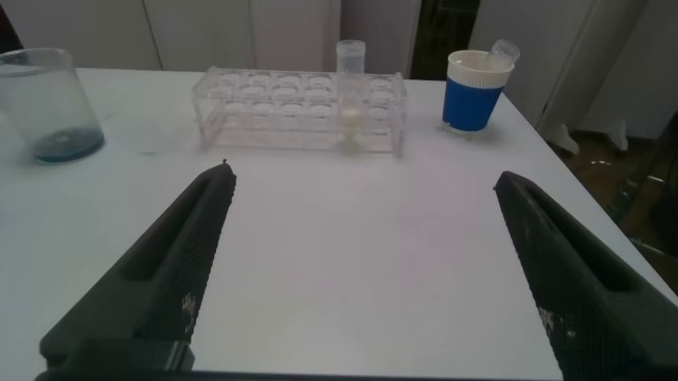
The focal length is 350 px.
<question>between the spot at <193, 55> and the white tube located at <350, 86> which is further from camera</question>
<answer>The spot at <193, 55>.</answer>
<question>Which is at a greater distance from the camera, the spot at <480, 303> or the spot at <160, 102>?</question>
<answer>The spot at <160, 102>.</answer>
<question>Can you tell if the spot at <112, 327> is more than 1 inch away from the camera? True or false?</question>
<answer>True.</answer>
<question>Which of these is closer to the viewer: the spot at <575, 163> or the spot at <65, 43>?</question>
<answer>The spot at <65, 43>.</answer>
